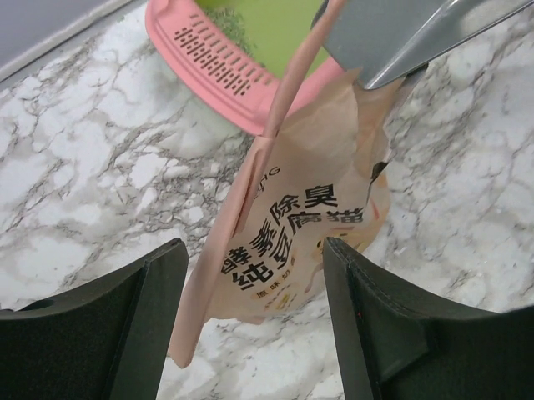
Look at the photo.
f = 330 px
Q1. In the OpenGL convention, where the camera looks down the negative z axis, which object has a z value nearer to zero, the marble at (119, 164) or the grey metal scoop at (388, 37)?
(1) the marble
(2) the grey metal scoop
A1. (2)

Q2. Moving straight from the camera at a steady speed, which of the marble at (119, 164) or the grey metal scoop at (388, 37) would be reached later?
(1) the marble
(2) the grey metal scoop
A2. (1)

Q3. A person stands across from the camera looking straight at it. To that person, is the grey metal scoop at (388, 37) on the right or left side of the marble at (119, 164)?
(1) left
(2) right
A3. (1)

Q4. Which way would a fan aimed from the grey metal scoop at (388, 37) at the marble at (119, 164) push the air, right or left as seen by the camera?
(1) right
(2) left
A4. (2)

